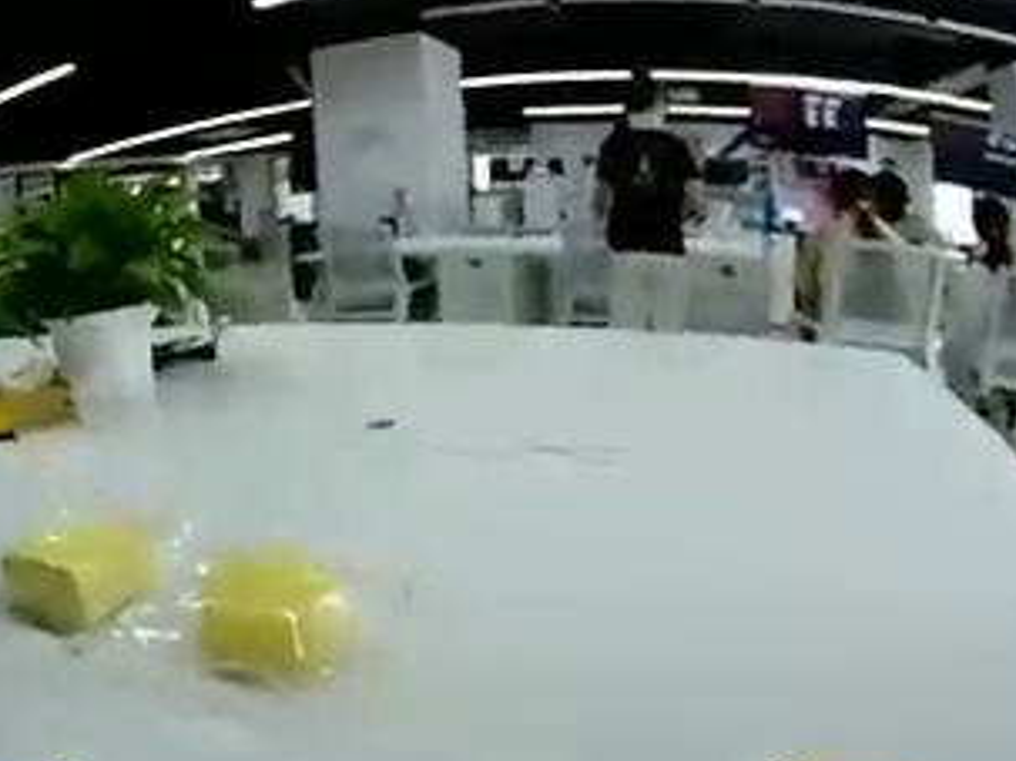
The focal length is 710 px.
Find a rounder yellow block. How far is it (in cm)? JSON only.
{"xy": [276, 618], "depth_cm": 34.2}
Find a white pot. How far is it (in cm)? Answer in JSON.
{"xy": [105, 350], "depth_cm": 87.2}
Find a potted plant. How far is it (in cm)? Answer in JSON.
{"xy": [105, 256], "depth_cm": 82.6}
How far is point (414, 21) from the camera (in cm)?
501.6
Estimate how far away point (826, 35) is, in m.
4.591
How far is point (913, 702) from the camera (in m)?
0.277
